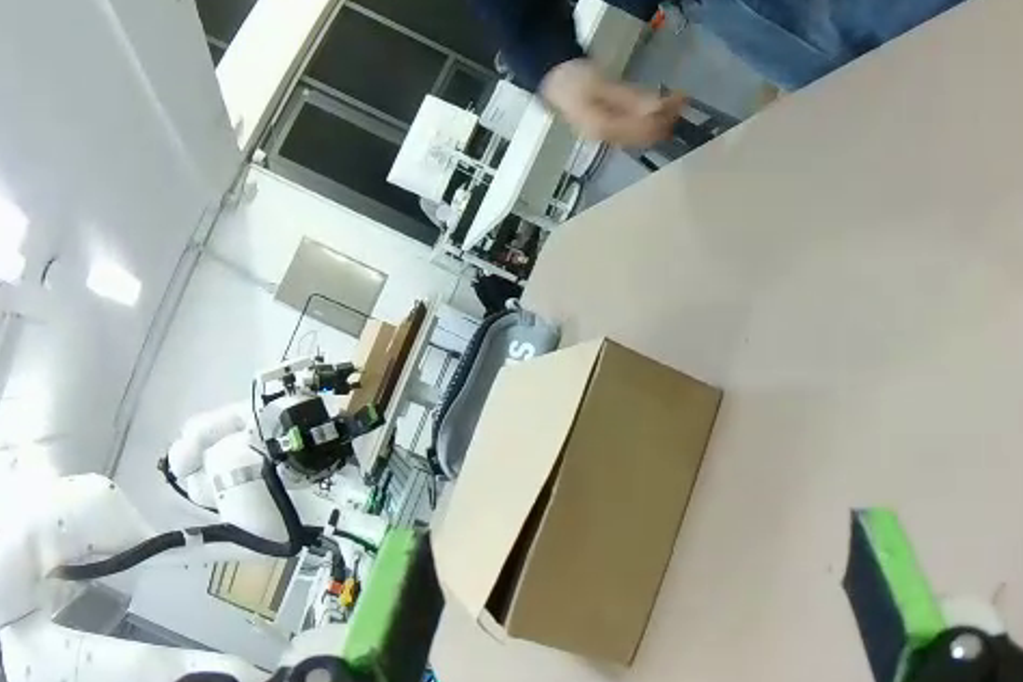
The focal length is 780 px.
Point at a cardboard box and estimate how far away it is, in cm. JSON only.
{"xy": [553, 538], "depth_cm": 43.2}
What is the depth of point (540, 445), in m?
0.48
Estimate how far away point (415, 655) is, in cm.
11.7
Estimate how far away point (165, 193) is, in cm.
431.5
